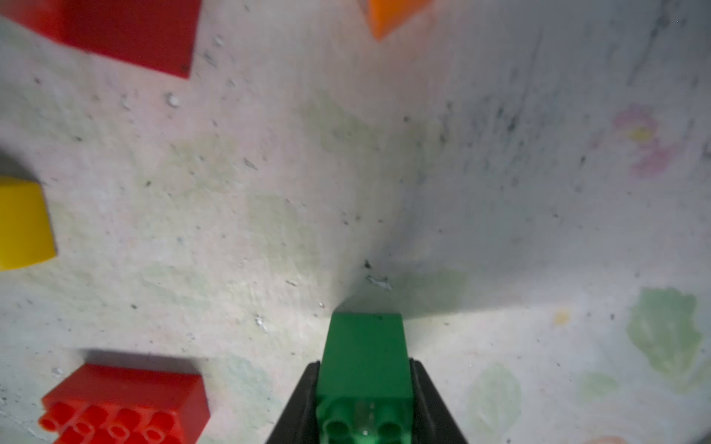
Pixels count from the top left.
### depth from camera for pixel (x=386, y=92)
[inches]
3.3

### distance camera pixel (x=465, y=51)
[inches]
3.1

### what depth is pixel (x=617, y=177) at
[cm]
8.9

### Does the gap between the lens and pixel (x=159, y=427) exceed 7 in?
No

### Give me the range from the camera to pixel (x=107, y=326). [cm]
12.4

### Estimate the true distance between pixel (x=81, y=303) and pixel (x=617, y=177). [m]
0.233

